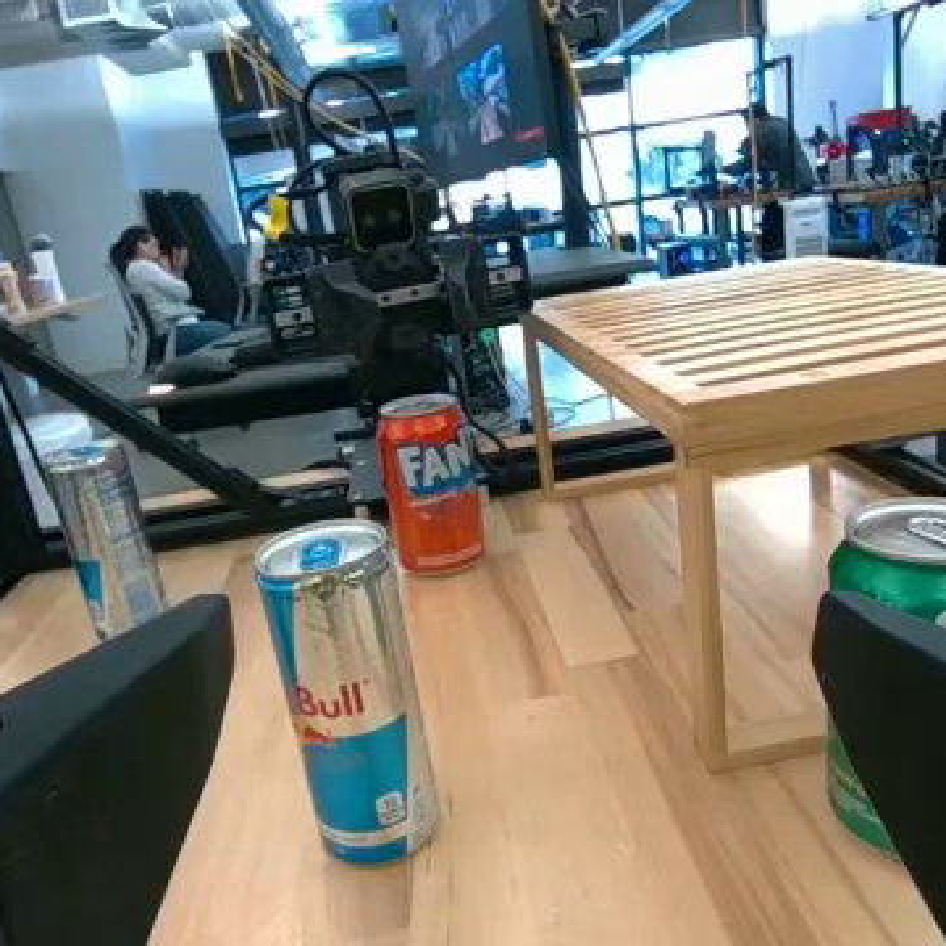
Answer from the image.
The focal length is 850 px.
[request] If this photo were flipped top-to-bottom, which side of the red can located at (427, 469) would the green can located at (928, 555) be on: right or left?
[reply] right
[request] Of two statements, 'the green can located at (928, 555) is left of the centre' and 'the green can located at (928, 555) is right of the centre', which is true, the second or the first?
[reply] the second
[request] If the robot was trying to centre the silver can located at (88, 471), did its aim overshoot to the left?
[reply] no
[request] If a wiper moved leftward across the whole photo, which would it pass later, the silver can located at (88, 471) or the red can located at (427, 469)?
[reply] the silver can
